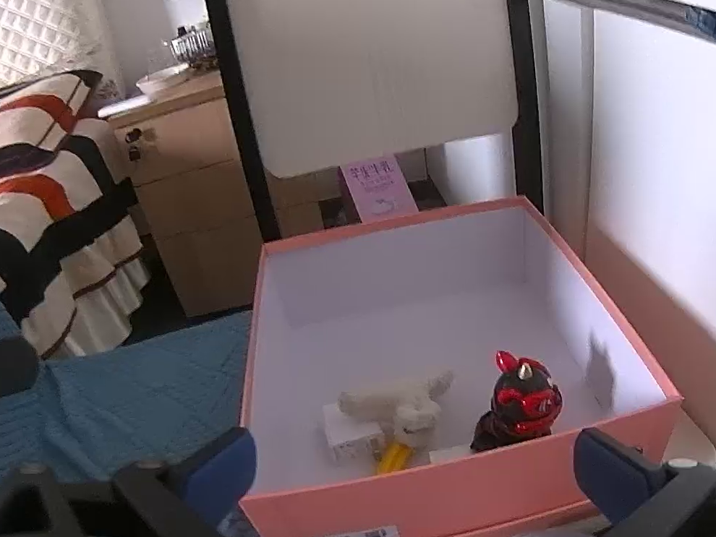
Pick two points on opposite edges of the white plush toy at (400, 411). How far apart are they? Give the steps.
Actual span ≈ 5.7 cm
Endpoints: (394, 381), (408, 446)
Span in the image = sqrt((408 - 394)^2 + (446 - 381)^2) = 66 px
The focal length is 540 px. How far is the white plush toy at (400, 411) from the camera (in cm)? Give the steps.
Distance = focal length * actual span / span in the image = 540 * 5.7 / 66 = 46.6 cm
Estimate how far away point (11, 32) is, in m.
0.99
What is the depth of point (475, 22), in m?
0.53
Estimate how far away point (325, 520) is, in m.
0.33
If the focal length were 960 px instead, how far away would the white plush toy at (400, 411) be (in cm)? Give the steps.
Distance = focal length * actual span / span in the image = 960 * 5.7 / 66 = 82.9 cm
